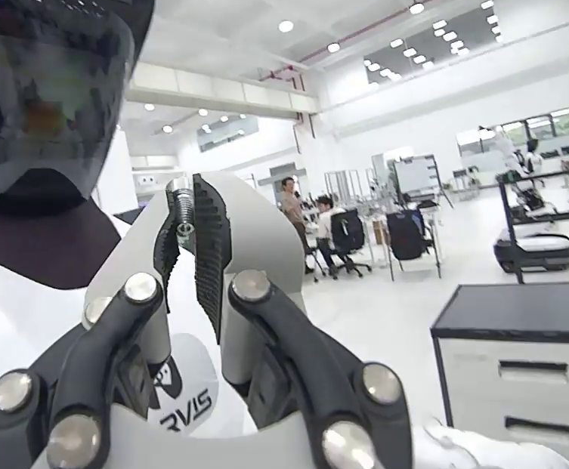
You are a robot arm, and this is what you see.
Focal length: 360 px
Which sits closer to the camera, point (49,116) or point (307,51), in this frame? Answer: point (49,116)
Is point (355,263) or is point (425,69) the farther one from the camera? Answer: point (425,69)
Find the distance between point (183,62) and the camera. Answer: roughly 5.93 m
How far does point (386,310) lie from the point of view of this shot? Answer: roughly 3.55 m
